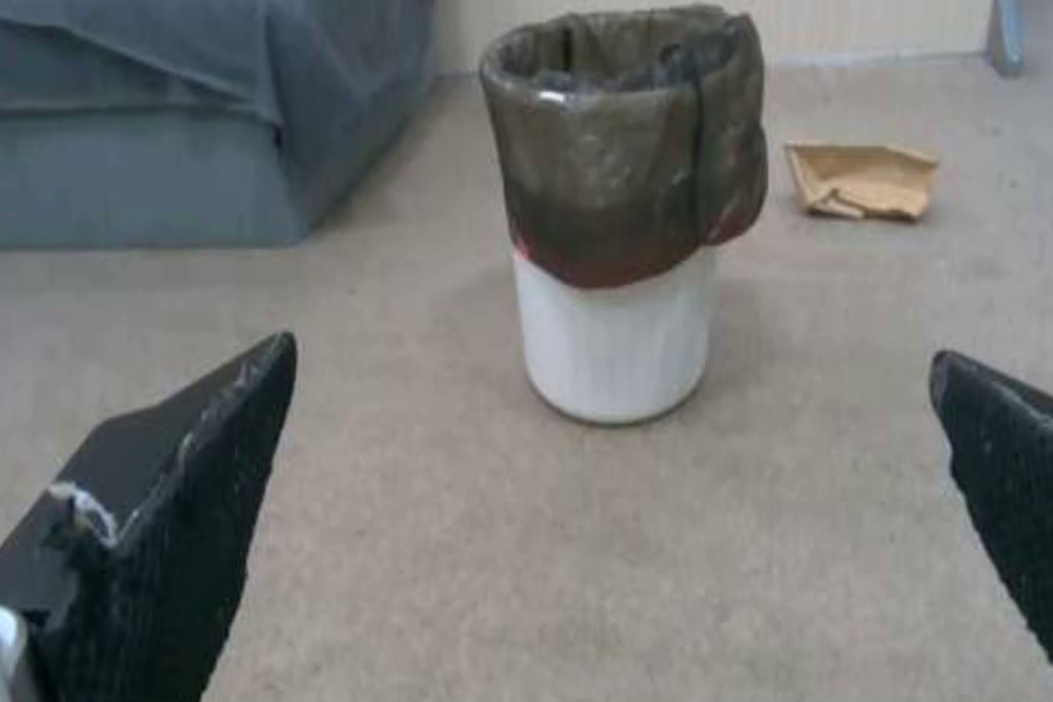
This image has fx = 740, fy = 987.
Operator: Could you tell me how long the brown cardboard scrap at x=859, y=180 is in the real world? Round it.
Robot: 7 inches
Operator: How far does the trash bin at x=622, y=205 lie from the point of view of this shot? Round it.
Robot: 24 inches
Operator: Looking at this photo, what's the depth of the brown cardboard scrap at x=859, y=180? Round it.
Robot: 40 inches
